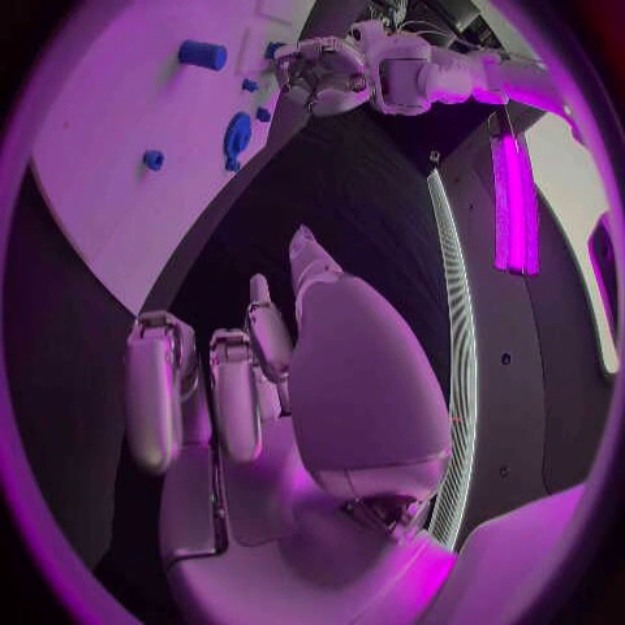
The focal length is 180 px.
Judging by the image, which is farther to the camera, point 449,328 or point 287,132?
point 449,328

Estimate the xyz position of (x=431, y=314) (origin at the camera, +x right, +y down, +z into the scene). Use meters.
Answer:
(0.888, 0.005, 1.068)

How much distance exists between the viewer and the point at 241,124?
0.197 metres

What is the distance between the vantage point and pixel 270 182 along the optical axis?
758 millimetres

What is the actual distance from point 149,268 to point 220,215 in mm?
215

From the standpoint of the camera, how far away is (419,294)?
1.045m

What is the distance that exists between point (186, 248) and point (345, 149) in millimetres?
1337

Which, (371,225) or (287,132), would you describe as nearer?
(287,132)

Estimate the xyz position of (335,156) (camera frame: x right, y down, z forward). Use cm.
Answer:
(19.7, -85.8, 101.6)

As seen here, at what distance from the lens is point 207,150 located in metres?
0.176

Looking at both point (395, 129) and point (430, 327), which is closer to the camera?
point (430, 327)

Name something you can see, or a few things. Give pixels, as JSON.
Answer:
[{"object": "board", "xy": [104, 182]}]

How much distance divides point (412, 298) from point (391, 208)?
22.35 inches

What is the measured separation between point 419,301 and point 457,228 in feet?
3.578

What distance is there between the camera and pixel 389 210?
1121mm

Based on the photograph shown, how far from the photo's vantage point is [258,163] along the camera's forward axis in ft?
1.312

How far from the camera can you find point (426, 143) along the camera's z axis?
62.43 inches

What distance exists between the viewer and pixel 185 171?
15.7 centimetres
